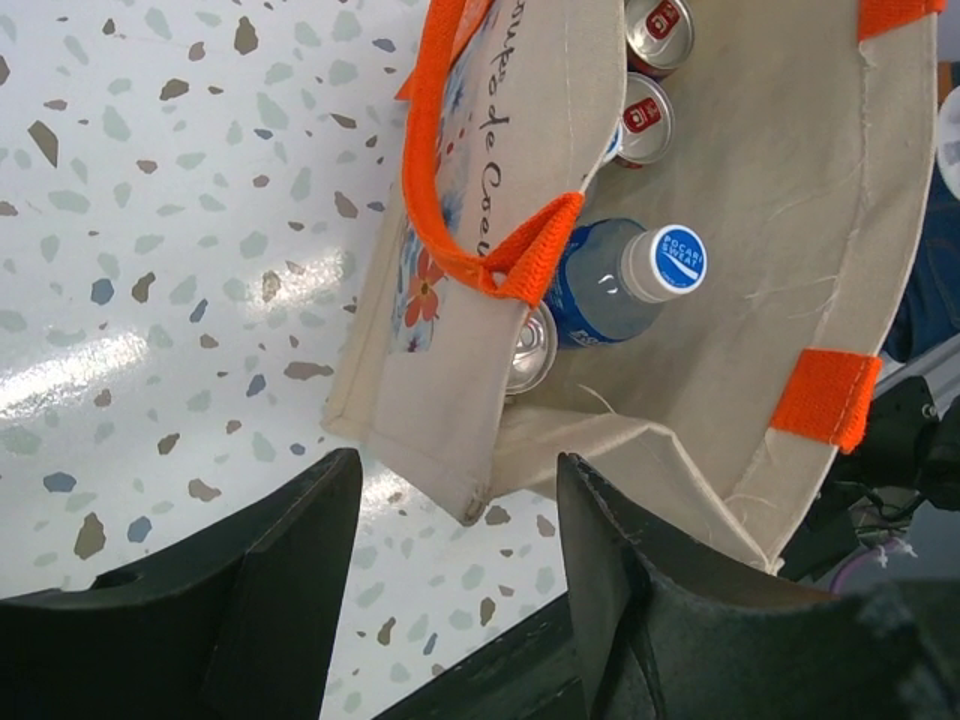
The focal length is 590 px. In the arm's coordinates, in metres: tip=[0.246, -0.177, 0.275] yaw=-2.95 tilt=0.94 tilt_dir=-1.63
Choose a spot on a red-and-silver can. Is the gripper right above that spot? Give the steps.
Red-and-silver can: at (648, 111)
Spot straight below the gripper: (346, 421)
Error right in the picture ≈ 0.147 m
Error up in the picture ≈ 0.177 m
Picture right, in the arm's axes = (cos(yaw), sin(yaw)) = (cos(-2.95), sin(-2.95)) = (-0.982, -0.190)
Picture up, in the arm's axes = (-sin(yaw), cos(yaw)) = (0.190, -0.982)
Move = error right · picture right + error up · picture up = 0.147 · (-0.982, -0.190) + 0.177 · (0.190, -0.982) = (-0.111, -0.202) m
Goal = tip + move = (0.246, -0.177) + (-0.111, -0.202) = (0.135, -0.379) m
Distance to move = √((-0.111)² + (-0.202)²) = 0.230 m
Lined up (within 0.02 m)? 0.230 ≥ 0.02, so no
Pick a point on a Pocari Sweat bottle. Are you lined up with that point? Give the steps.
Pocari Sweat bottle: at (621, 269)
Spot straight below the gripper: (346, 421)
Error right in the picture ≈ 0.097 m
Error up in the picture ≈ 0.073 m
Picture right, in the arm's axes = (cos(yaw), sin(yaw)) = (cos(-2.95), sin(-2.95)) = (-0.982, -0.190)
Picture up, in the arm's axes = (-sin(yaw), cos(yaw)) = (0.190, -0.982)
Move = error right · picture right + error up · picture up = 0.097 · (-0.982, -0.190) + 0.073 · (0.190, -0.982) = (-0.081, -0.090) m
Goal = tip + move = (0.246, -0.177) + (-0.081, -0.090) = (0.165, -0.267) m
Distance to move = √((-0.081)² + (-0.090)²) = 0.121 m
Lined up (within 0.02 m)? 0.121 ≥ 0.02, so no
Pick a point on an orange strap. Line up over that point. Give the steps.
Orange strap: at (825, 401)
Spot straight below the gripper: (346, 421)
Error right in the picture ≈ 0.160 m
Error up in the picture ≈ 0.016 m
Picture right, in the arm's axes = (cos(yaw), sin(yaw)) = (cos(-2.95), sin(-2.95)) = (-0.982, -0.190)
Picture up, in the arm's axes = (-sin(yaw), cos(yaw)) = (0.190, -0.982)
Move = error right · picture right + error up · picture up = 0.160 · (-0.982, -0.190) + 0.016 · (0.190, -0.982) = (-0.154, -0.046) m
Goal = tip + move = (0.246, -0.177) + (-0.154, -0.046) = (0.092, -0.223) m
Distance to move = √((-0.154)² + (-0.046)²) = 0.161 m
Lined up before moving (within 0.02 m)? 0.161 ≥ 0.02, so no
